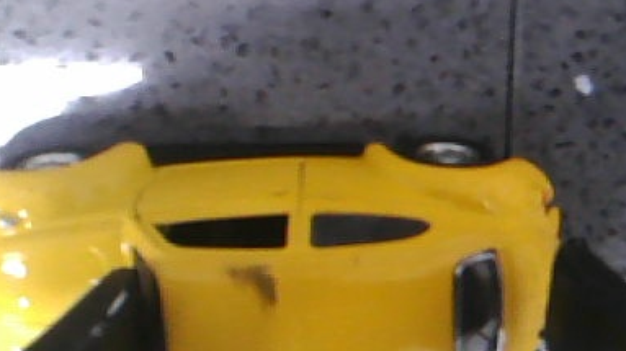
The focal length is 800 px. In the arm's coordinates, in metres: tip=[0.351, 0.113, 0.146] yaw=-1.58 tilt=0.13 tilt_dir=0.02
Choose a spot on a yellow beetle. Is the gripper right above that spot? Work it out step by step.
Yellow beetle: at (352, 297)
Where the gripper would land: (362, 319)
Gap right in the picture ≈ -0.002 m
Gap up in the picture ≈ 0.006 m
Picture right, in the arm's axes = (cos(yaw), sin(yaw)) = (cos(-1.58), sin(-1.58)) = (-0.009, -1.000)
Picture up, in the arm's axes = (-sin(yaw), cos(yaw)) = (1.000, -0.009)
Move = gap right × picture right + gap up × picture up = -0.002 × (-0.009, -1.000) + 0.006 × (1.000, -0.009) = (0.006, 0.002) m
Target = tip + move = (0.351, 0.113) + (0.006, 0.002) = (0.357, 0.115) m
Length of the move = √(0.006² + 0.002²) = 0.006 m
Lined up (within 0.02 m)? 0.006 < 0.02, so yes
